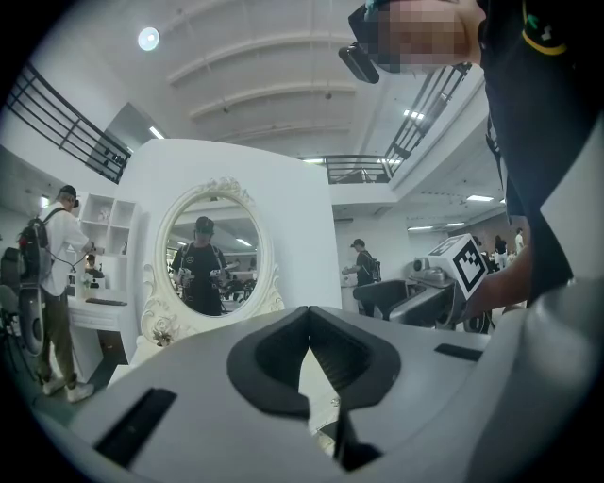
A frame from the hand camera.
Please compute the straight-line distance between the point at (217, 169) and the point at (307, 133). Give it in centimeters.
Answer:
My estimate is 464.8 cm.
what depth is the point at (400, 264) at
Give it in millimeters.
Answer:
Around 3771 mm.
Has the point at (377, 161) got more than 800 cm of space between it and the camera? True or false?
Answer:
False.
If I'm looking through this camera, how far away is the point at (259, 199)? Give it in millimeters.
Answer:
Approximately 1101 mm.
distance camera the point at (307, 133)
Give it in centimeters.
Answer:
The camera is 445.3 cm from the point at (307, 133).
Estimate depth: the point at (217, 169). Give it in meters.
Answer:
Approximately 1.178 m.
